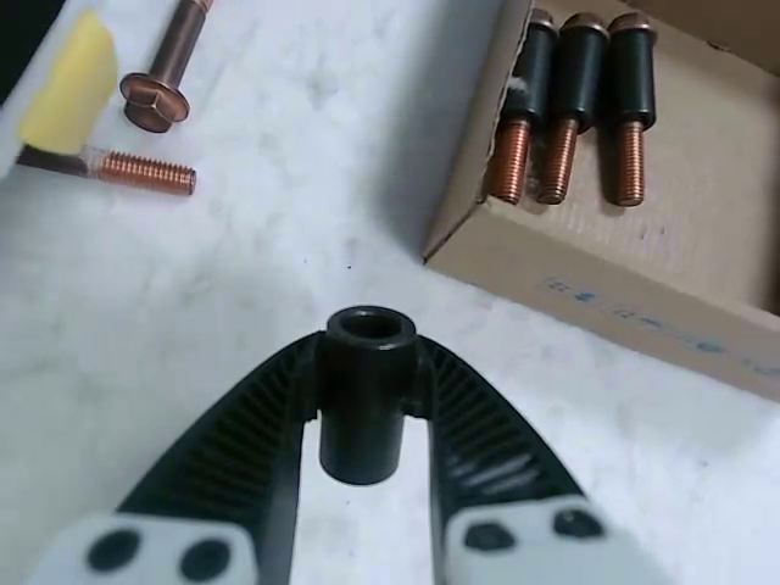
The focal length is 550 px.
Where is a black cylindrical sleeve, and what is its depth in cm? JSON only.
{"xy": [365, 419], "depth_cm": 12.3}
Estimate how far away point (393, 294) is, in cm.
18.3
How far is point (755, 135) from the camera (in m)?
0.234
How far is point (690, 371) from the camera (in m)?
0.195
